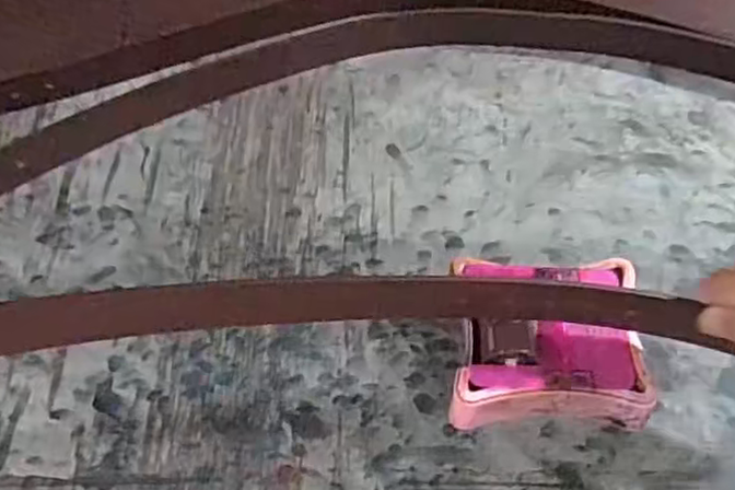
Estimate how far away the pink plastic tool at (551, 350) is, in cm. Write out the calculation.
Edge pixels: (451, 392), (657, 392)
Physical size across the view: about 12.8 cm
Size in the image = 657 - 451 = 206 px
Focal length: about 740 px
Distance = focal length * physical size / size in the image = 740 * 12.8 / 206 = 46.0 cm
